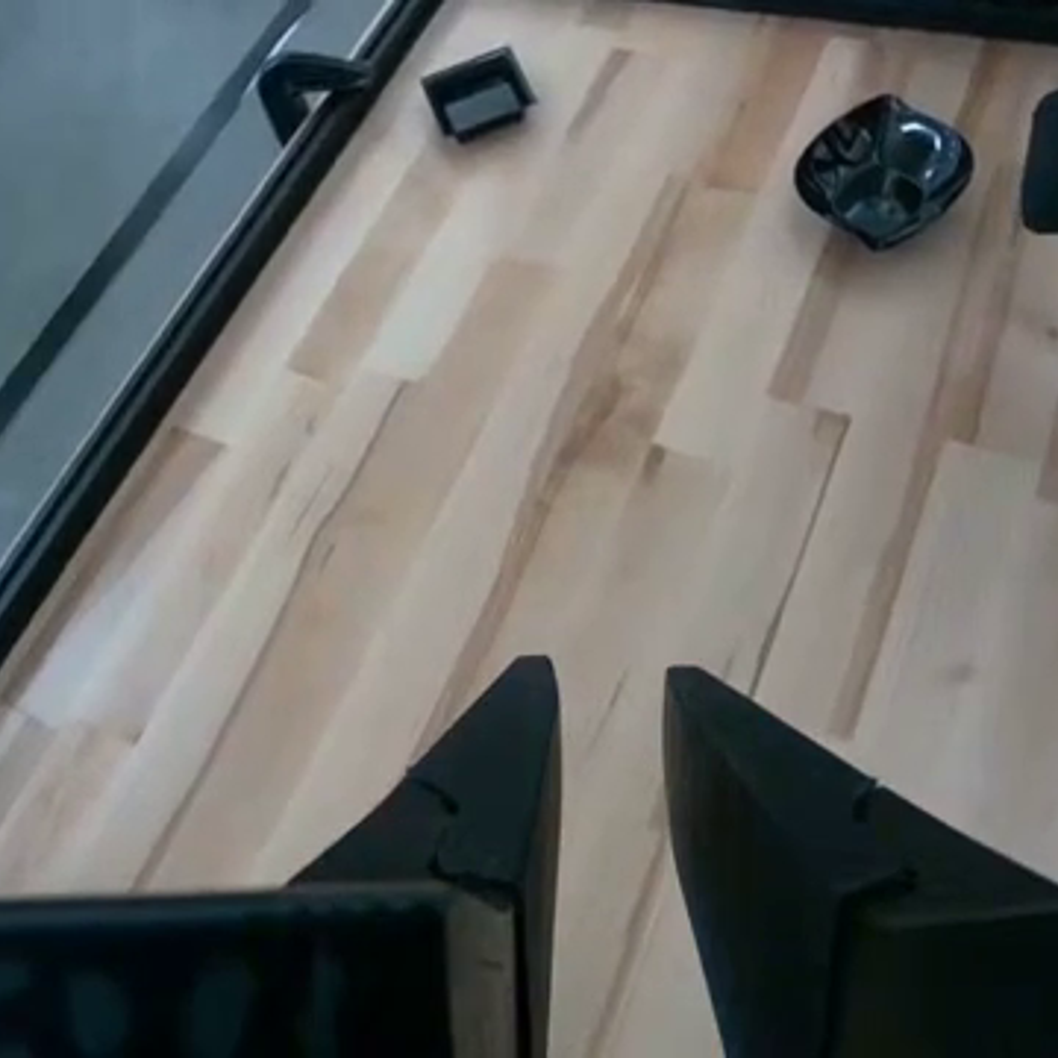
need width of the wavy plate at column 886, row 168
7.9 centimetres
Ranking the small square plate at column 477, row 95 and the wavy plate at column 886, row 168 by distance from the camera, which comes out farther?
the small square plate
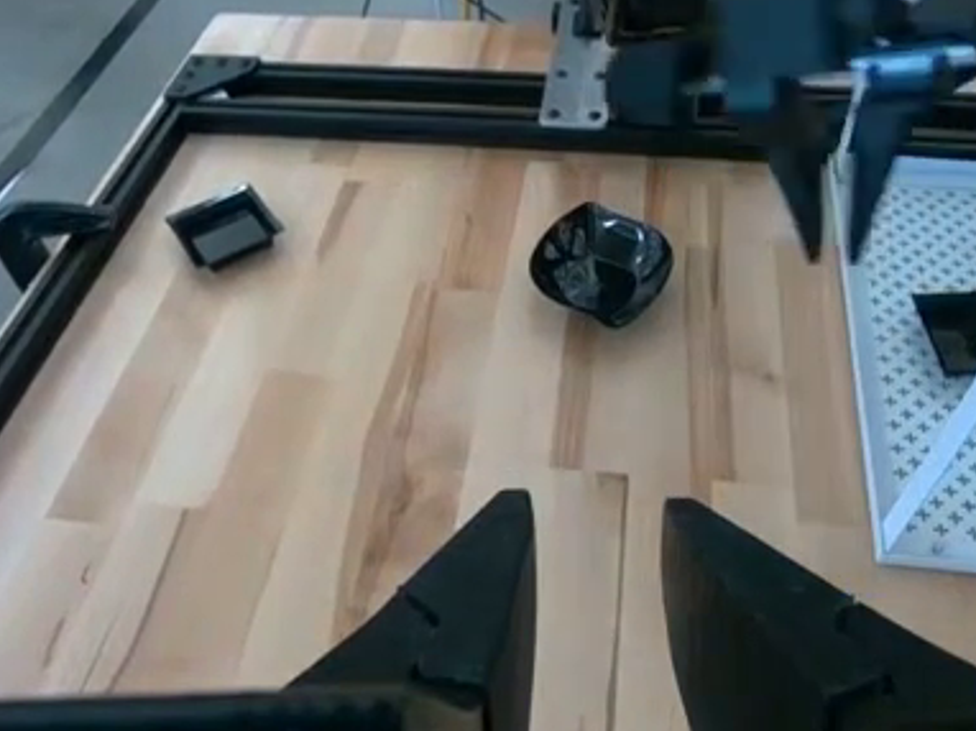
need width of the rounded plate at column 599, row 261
8.3 centimetres
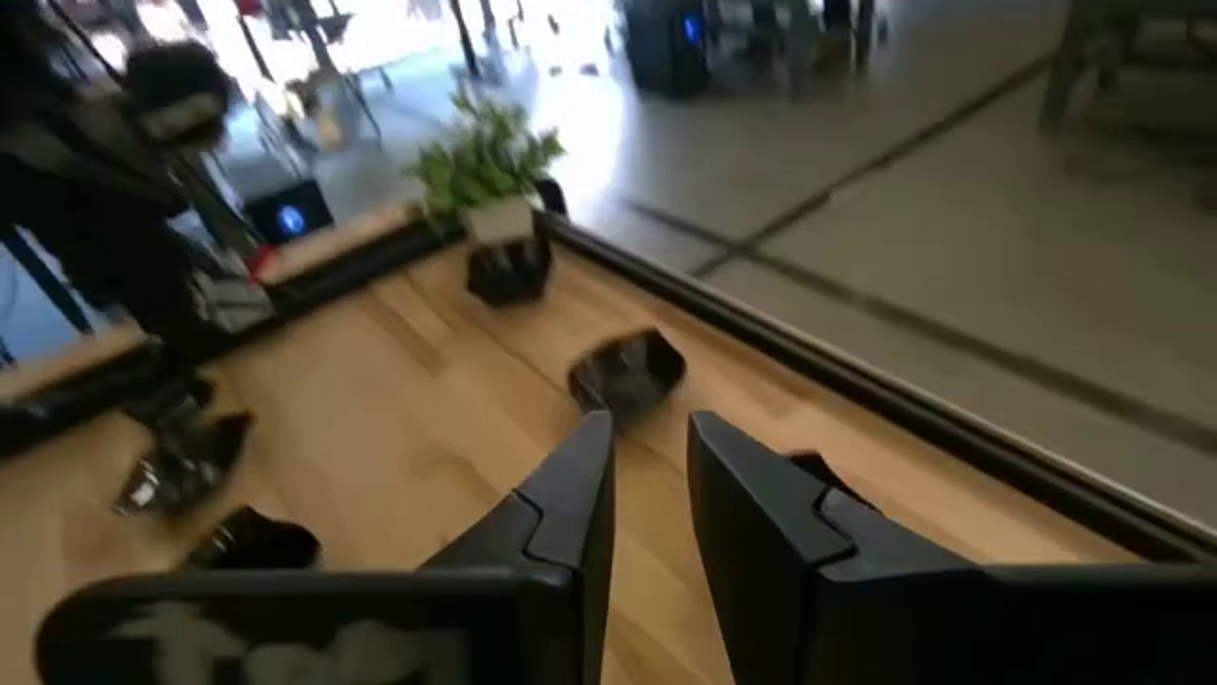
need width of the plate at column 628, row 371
8.5 centimetres
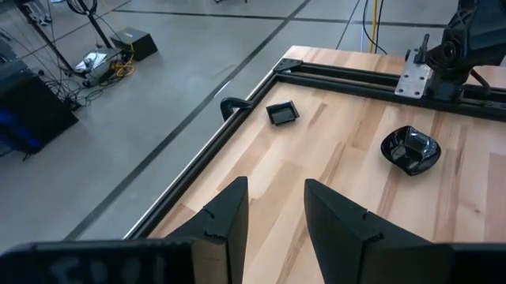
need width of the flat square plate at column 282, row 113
6.1 centimetres
